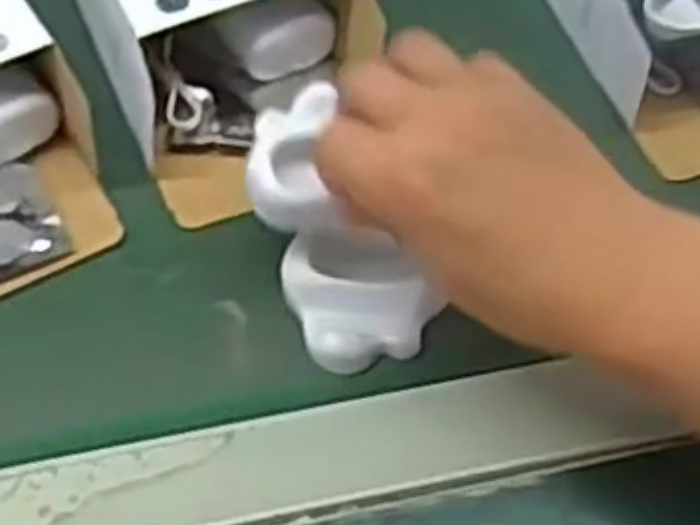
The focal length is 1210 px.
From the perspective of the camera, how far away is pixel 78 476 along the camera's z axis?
0.416 meters

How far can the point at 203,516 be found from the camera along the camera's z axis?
404 mm

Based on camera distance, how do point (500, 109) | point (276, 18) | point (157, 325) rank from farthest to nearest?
point (276, 18) > point (157, 325) > point (500, 109)

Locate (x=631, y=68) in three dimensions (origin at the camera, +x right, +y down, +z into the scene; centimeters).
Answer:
(11.5, -7.9, 48.2)

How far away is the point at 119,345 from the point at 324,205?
0.091m

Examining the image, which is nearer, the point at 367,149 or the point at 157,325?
the point at 367,149

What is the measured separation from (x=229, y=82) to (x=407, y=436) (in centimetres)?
19.0

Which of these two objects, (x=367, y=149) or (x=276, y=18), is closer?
(x=367, y=149)

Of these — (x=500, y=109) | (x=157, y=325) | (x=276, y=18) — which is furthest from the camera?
(x=276, y=18)

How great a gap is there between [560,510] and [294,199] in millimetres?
144

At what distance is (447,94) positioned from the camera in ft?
1.269

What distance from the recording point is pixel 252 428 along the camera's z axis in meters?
0.421

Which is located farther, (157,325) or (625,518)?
(157,325)

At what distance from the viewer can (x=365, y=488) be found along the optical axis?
40.7 cm

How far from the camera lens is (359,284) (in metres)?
0.447

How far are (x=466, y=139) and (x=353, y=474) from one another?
0.121m

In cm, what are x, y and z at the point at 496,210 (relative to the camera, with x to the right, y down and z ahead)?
(4.5, -1.6, 36.6)

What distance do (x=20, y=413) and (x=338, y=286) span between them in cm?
11.9

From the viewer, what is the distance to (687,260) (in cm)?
34.1

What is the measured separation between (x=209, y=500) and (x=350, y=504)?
46 millimetres

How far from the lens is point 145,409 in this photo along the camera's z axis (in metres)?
0.432

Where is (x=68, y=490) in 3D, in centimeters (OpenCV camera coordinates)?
(-9.2, 7.5, 41.2)

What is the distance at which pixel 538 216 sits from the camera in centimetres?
36.3
